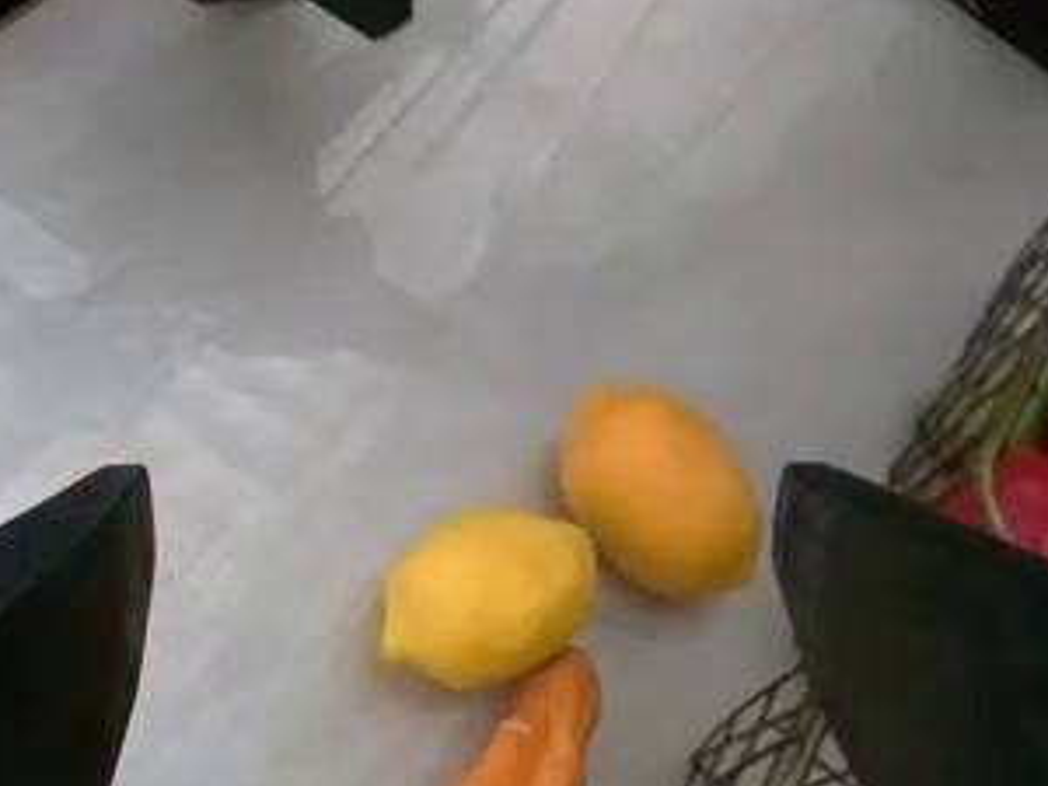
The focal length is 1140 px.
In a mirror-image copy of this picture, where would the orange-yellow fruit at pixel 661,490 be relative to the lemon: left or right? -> left
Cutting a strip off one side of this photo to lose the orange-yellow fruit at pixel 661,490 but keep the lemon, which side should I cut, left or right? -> right
